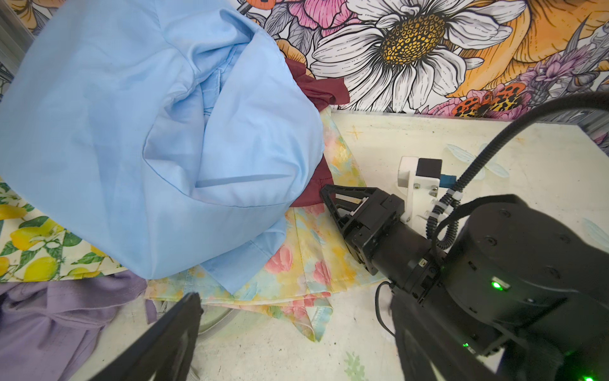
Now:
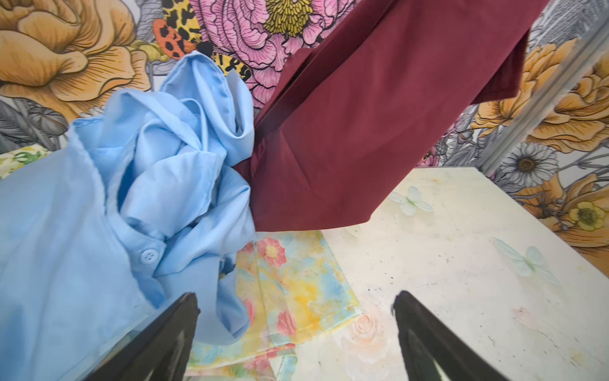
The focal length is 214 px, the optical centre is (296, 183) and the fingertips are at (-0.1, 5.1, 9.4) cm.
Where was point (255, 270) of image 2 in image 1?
[293, 217]
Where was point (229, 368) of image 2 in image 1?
[267, 307]
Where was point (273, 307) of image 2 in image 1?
[310, 256]
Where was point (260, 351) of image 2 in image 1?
[297, 296]
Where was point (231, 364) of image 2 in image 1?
[269, 305]
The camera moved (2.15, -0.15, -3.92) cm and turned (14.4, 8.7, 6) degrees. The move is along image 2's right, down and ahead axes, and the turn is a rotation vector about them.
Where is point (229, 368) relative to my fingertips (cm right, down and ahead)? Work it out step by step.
Match in image 1: (267, 307)
Lens distortion: small
Corrected for the turn = (267, 307) rotated by (-14.4, -8.7, -6) degrees = (243, 405)
Shift in y = 405 − 368 = 37 px
Pixels from centre = 405 − 183 = 222 px
Depth = (focal length × move down − pixels from centre × move ahead) ÷ shift = (214 × (-0.15) − 222 × (-3.92)) ÷ 37 = (-32.1 − (-870.24)) ÷ 37 = 838.14 ÷ 37 = 22.7 cm
Right of the camera ≈ -7.1 cm
Down from the camera ≈ 18.4 cm
Offset = (right, down, depth) − fingertips = (-7.1, 18.4, 22.7) − (-0.1, 5.1, 9.4) = (-7.0, 13.3, 13.3) cm
Would closing now pinch that exact spot? no
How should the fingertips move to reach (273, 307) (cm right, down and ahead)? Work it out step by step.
Match in image 1: (310, 256)
Lens distortion: small
Corrected for the turn = (310, 256) rotated by (-14.4, -8.7, -6) degrees = (289, 323)
Shift in x = 289 − 273 = 16 px
Pixels from centre = 289 − 296 = -7 px
Depth = (focal length × move right − pixels from centre × move ahead) ÷ shift = (214 × 2.15 − (-7) × (-3.92)) ÷ 16 = (460.1 − 27.44) ÷ 16 = 432.66 ÷ 16 = 27.0 cm
Right of the camera ≈ -2.9 cm
Down from the camera ≈ 14.6 cm
Offset = (right, down, depth) − fingertips = (-2.9, 14.6, 27.0) − (-0.1, 5.1, 9.4) = (-2.8, 9.5, 17.6) cm
Would closing now pinch that exact spot? no
